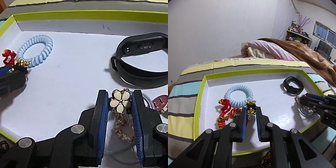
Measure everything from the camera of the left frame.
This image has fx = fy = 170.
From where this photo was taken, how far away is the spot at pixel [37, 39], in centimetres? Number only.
22.6
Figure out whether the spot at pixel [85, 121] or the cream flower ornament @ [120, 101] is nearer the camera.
spot at pixel [85, 121]
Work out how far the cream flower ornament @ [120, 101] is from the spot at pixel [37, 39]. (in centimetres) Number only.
15.7
